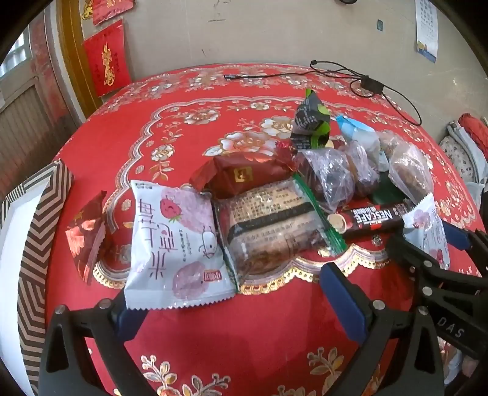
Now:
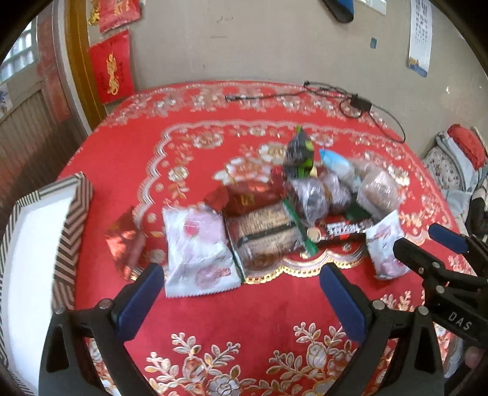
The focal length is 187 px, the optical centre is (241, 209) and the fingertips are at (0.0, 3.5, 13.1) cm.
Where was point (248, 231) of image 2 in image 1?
[243, 218]
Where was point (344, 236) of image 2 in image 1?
[375, 225]
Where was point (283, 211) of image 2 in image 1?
[294, 190]
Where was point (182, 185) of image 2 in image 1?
[166, 164]
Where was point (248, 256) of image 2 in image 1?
[243, 254]
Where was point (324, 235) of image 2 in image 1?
[350, 223]
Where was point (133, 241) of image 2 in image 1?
[94, 232]
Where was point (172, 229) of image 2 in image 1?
[141, 211]
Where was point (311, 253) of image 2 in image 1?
[335, 249]
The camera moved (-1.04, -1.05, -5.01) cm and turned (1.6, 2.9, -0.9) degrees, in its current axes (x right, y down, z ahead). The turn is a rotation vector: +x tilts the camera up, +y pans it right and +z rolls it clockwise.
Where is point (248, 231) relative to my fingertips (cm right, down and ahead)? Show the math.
Match in image 1: (243, 218)
Lens distortion: small
With the camera's turn undone = (243, 218) rotated by (-1.6, -2.9, 0.9) degrees = (233, 223)
Disparity in x = 233 - 248 = -15 px
Pixels from centre = 233 - 241 = -8 px
Depth = (focal length * move right - pixels from centre * move ahead) / disparity = (187 * (-1.04) - (-8) * (-5.01)) / (-15) = (-194.48 - 40.08) / (-15) = -234.56 / (-15) = 15.6 cm
Right of the camera = (x - centre x) * depth / focal length = (248 - 241) * 15.6 / 187 = 0.6 cm
Down from the camera = (y - centre y) * depth / focal length = (231 - 209) * 15.6 / 187 = 1.8 cm
From the fingertips = (right, down, depth) - fingertips = (0.6, 1.8, 15.6) - (0.0, 3.5, 13.1) = (0.6, -1.7, 2.5) cm
Between the fingers? no
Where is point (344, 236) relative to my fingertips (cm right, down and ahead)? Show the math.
Match in image 1: (375, 225)
Lens distortion: too large to triangulate
Depth by eye ≈ 16.7 cm
Right of the camera ≈ 10.4 cm
Down from the camera ≈ 2.7 cm
From the fingertips = (right, down, depth) - fingertips = (10.4, 2.7, 16.7) - (0.0, 3.5, 13.1) = (10.4, -0.8, 3.6) cm
Between the fingers? no
